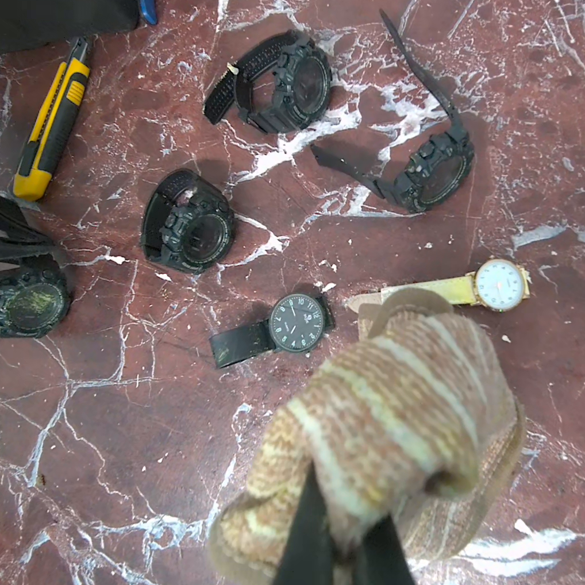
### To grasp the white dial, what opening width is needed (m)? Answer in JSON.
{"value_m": 0.031}

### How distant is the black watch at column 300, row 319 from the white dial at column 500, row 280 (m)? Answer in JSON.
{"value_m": 0.136}

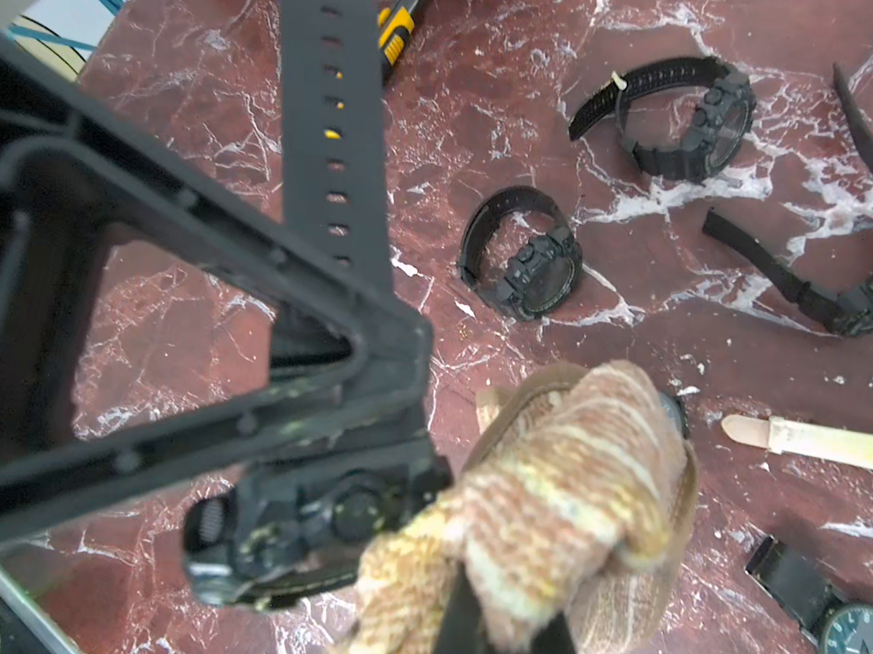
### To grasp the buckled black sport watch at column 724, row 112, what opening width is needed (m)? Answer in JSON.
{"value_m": 0.091}

